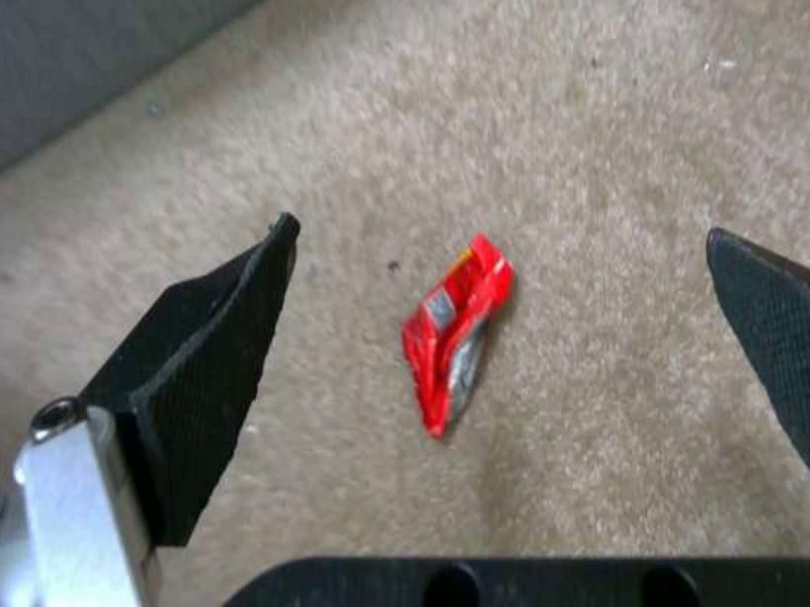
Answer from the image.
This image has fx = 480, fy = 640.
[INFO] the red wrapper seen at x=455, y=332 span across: 1.5 inches
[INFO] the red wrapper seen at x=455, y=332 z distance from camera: 9.2 inches
